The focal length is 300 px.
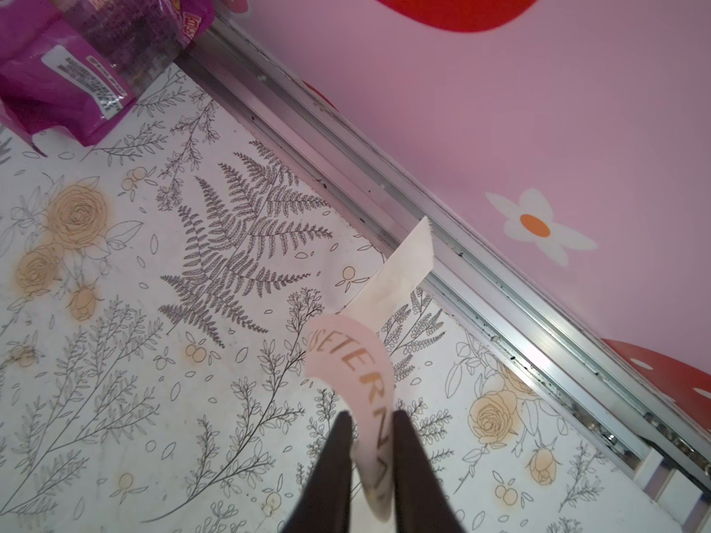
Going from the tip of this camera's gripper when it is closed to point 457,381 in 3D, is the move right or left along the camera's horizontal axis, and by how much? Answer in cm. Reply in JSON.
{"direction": "right", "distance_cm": 6.0}

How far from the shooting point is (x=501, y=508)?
0.574 feet

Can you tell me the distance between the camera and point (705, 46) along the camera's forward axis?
6.3cm

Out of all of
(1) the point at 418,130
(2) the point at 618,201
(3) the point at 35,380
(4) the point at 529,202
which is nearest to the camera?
(2) the point at 618,201

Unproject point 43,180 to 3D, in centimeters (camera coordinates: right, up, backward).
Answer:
(-21.6, 5.6, -22.0)

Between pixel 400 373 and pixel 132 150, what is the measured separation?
23.4cm

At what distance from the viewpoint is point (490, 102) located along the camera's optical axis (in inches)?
4.81

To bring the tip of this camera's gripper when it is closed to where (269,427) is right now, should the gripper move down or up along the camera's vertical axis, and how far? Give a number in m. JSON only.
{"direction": "down", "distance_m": 0.044}

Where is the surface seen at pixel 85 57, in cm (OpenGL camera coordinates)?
(-15.5, 11.4, -18.0)

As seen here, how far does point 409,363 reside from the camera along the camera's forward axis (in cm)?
18.9

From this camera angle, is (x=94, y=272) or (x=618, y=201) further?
(x=94, y=272)

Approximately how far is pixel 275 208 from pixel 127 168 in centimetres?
10.8

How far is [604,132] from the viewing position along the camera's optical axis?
0.096 m

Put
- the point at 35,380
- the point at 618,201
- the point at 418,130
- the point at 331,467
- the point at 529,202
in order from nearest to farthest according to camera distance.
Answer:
the point at 331,467
the point at 618,201
the point at 529,202
the point at 418,130
the point at 35,380

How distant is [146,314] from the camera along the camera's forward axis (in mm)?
203

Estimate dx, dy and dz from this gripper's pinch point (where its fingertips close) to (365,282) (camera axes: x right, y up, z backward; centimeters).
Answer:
(0.3, 3.9, -10.3)

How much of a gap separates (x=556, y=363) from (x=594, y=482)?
0.065m

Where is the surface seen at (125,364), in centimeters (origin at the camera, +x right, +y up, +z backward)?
(-14.4, -5.8, -20.0)

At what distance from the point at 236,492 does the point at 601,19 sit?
0.843ft

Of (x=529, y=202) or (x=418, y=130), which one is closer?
(x=529, y=202)

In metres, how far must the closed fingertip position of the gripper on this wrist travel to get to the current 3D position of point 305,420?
0.107

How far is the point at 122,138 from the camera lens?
22.1 centimetres

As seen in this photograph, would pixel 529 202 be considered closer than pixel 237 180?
Yes

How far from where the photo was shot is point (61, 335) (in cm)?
20.5

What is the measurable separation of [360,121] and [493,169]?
0.118 metres

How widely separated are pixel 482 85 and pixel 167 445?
0.820ft

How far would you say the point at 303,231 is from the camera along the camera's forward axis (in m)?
0.204
